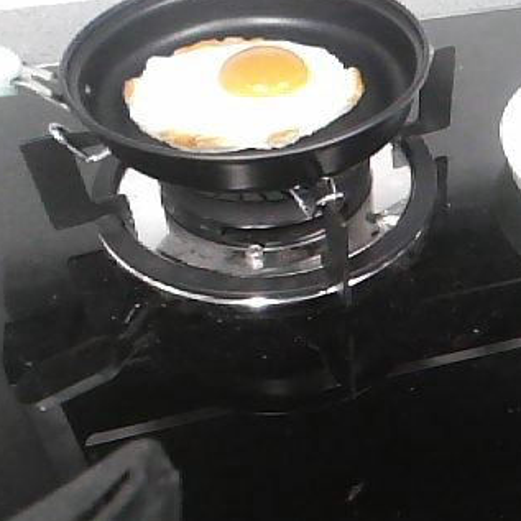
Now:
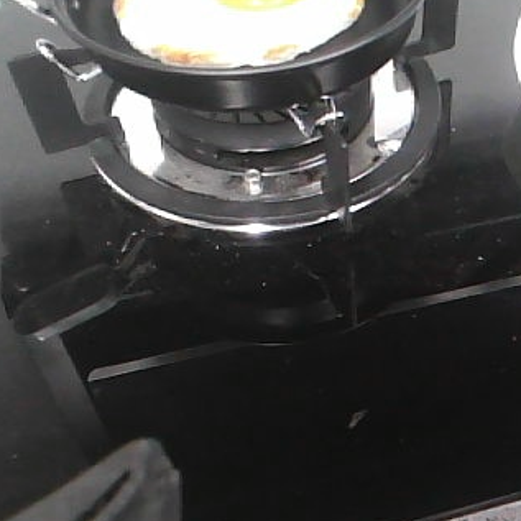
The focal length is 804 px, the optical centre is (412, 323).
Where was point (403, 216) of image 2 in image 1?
[401, 289]
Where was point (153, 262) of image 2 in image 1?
[156, 334]
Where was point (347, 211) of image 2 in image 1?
[346, 285]
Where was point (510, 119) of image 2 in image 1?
[503, 194]
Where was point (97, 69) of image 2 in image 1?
[107, 152]
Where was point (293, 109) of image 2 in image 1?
[295, 189]
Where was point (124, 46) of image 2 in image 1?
[133, 131]
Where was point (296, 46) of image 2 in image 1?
[298, 130]
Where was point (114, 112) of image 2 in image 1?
[121, 190]
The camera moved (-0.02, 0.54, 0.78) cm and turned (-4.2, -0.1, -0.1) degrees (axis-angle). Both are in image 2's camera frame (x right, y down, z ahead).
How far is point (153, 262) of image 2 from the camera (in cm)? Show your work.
In image 1: (156, 334)
Lens distortion: small
Without the rotation = (156, 334) rotated by (4.2, 0.1, 0.1) degrees = (157, 275)
Disparity in y = 275 - 262 = 13 px
Pixels from centre = 275 - 323 = -48 px
Depth = (focal length * move down - pixels from centre * move ahead) / disparity = (804 * 0.54 - (-48) * 0.78) / 13 = (434.16 - (-37.44)) / 13 = 471.6 / 13 = 36.3 cm
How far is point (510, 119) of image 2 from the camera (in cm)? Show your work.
In image 1: (503, 194)
Lens distortion: small
Without the rotation = (503, 194) rotated by (4.2, 0.1, 0.1) degrees = (506, 133)
Disparity in y = 133 - 119 = 14 px
Pixels from centre = 133 - 323 = -190 px
Depth = (focal length * move down - pixels from centre * move ahead) / disparity = (804 * 0.54 - (-190) * 0.78) / 14 = (434.16 - (-148.2)) / 14 = 582.36 / 14 = 41.6 cm
